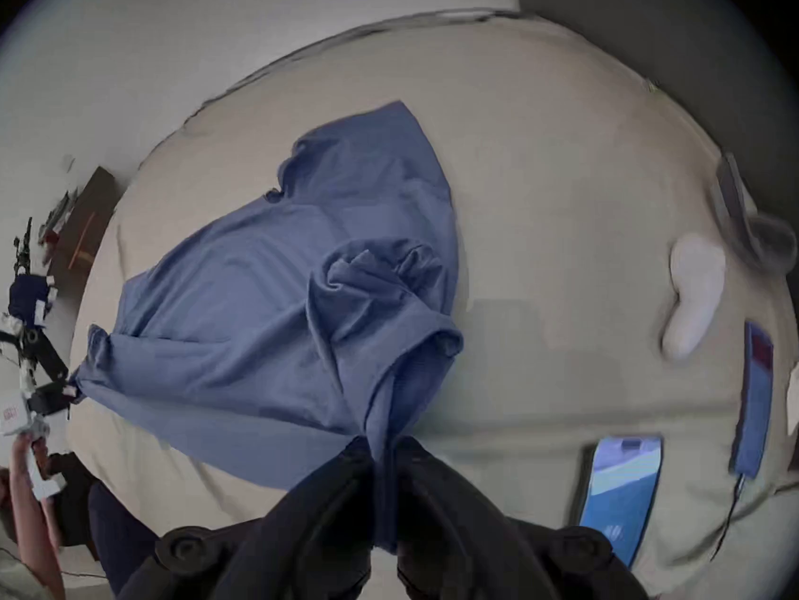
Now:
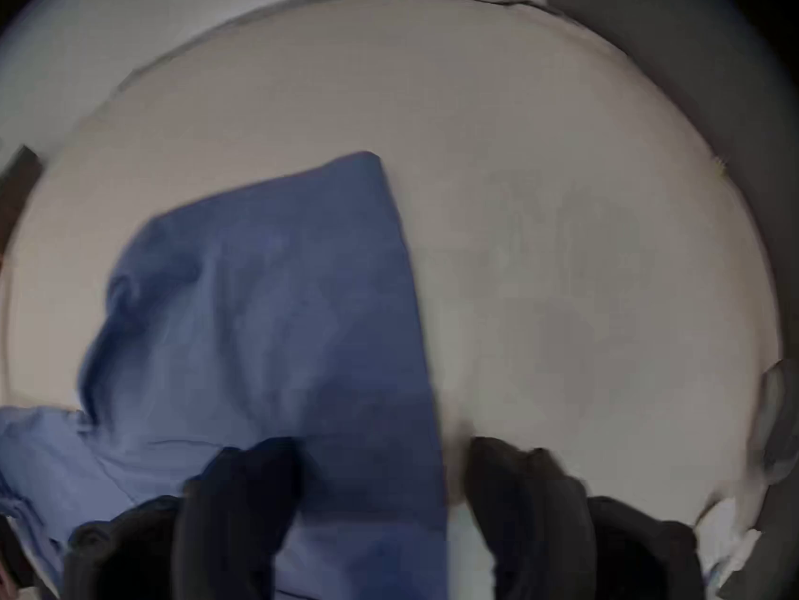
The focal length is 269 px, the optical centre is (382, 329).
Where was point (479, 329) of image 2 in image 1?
[452, 143]
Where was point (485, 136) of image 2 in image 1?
[452, 100]
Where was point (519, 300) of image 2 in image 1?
[465, 135]
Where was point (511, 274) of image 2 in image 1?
[462, 130]
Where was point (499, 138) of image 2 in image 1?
[458, 99]
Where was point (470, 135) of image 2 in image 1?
[446, 100]
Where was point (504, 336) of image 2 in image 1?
[461, 143]
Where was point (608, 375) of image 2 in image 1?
[511, 148]
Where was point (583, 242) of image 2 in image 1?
[493, 119]
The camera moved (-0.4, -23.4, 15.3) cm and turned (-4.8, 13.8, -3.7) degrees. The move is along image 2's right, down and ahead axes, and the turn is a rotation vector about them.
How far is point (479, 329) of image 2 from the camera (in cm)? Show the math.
In image 1: (452, 143)
Lens distortion: too large to triangulate
Depth by eye ≈ 10.0 cm
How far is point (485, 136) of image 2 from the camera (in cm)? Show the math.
In image 1: (452, 100)
Lens distortion: too large to triangulate
Depth by eye ≈ 11.8 cm
